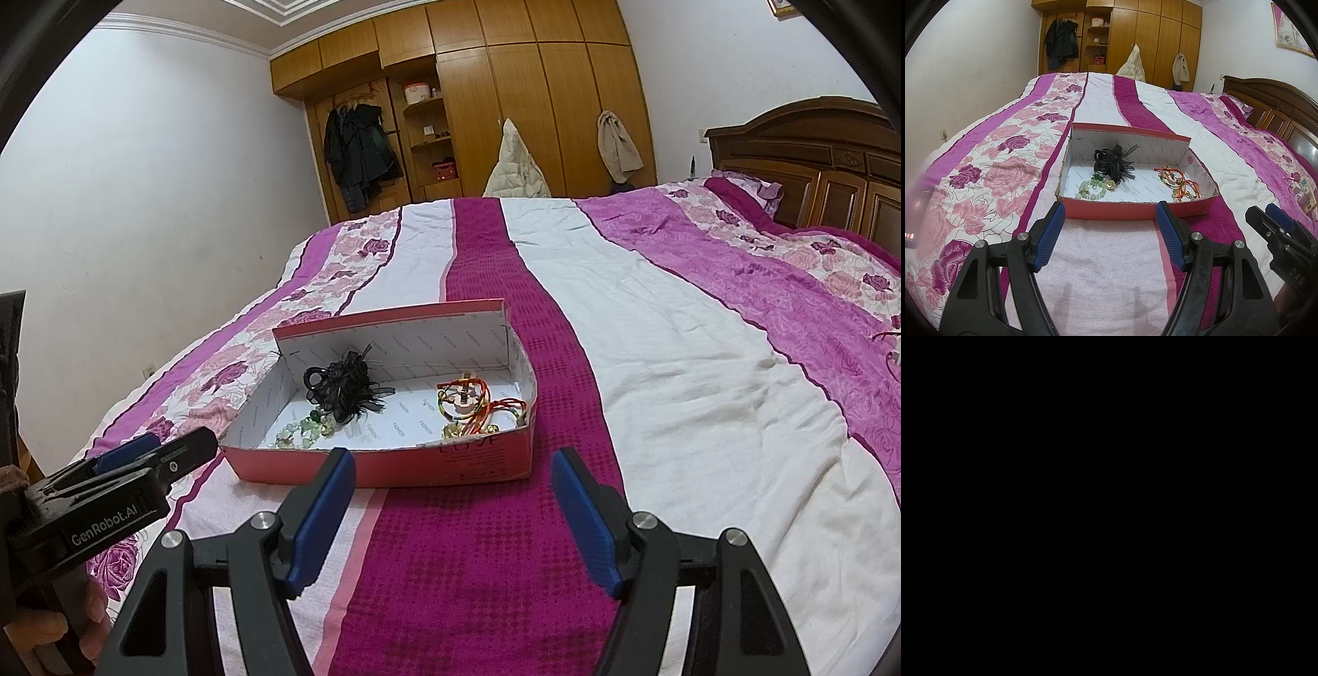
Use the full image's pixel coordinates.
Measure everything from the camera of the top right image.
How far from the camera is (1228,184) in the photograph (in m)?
0.320

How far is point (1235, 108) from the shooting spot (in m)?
1.112

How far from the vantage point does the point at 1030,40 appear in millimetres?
1915

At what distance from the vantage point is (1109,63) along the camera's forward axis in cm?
216.0

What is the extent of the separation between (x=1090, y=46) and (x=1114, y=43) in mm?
561

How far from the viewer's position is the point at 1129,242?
0.199 m

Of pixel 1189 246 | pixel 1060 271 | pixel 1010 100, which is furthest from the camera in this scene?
pixel 1010 100

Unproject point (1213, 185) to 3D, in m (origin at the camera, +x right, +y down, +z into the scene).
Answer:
(0.200, 0.040, 0.253)

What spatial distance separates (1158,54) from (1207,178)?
8.584 ft

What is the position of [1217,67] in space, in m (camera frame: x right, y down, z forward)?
(1.609, -1.443, 1.592)

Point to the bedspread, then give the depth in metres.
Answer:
[1106, 271], 0.162 metres

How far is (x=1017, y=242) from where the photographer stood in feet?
0.205

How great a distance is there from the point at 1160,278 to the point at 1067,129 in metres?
0.446

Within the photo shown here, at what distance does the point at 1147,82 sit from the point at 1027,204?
266.7 cm

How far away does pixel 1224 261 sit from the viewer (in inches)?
2.12

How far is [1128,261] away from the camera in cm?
17.5

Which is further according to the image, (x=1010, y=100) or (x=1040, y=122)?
(x=1010, y=100)

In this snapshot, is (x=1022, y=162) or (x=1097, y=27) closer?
(x=1022, y=162)
